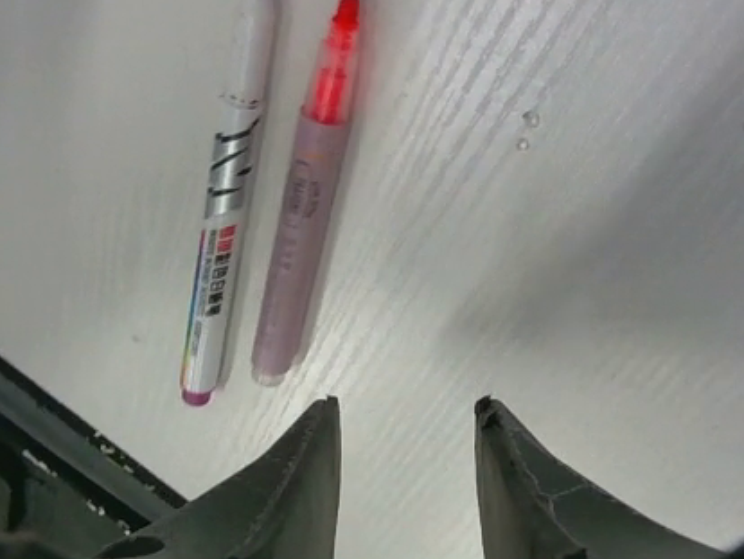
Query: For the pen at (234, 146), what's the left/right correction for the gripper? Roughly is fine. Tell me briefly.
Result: Something like 4 cm to the left.
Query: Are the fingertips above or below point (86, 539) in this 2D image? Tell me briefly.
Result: In the 2D image, the fingertips are above point (86, 539).
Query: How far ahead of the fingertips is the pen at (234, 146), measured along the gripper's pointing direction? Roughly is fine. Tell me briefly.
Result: 5 cm forward.
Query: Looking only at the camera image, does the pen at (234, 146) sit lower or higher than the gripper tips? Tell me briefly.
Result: In the camera image, the pen at (234, 146) appears higher than the gripper tips.
